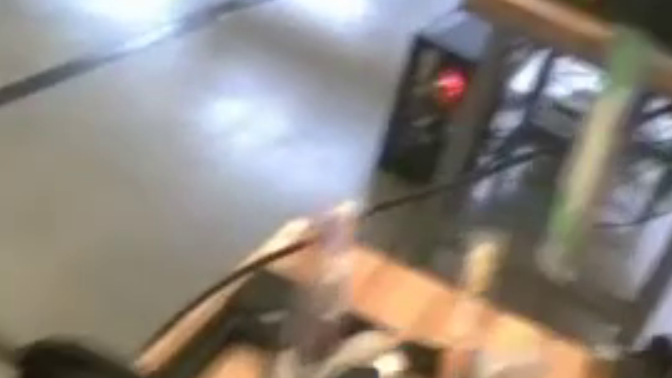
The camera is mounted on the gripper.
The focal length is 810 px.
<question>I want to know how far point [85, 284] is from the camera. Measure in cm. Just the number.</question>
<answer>193</answer>
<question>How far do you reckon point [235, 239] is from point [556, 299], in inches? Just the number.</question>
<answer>35</answer>
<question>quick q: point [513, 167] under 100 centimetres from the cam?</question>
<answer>no</answer>
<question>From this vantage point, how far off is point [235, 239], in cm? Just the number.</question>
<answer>221</answer>
